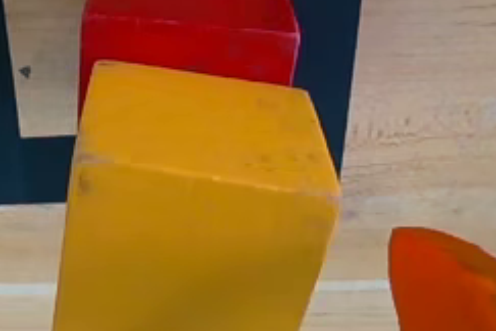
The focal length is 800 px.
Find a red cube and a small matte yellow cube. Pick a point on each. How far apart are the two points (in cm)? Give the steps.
Red cube: pixel (182, 13), depth ≈ 14.9 cm
Small matte yellow cube: pixel (205, 184), depth ≈ 11.7 cm
Gap in the image plane ≈ 3.3 cm
Depth gap = 14.9 − 11.7 = 3.2 cm
Straight-line distance = √(gap in the image plane² + depth gap²) = √(3.3² + 3.2²) = 4.6 cm
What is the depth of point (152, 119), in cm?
12.8
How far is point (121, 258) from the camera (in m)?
0.12
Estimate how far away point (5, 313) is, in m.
0.24
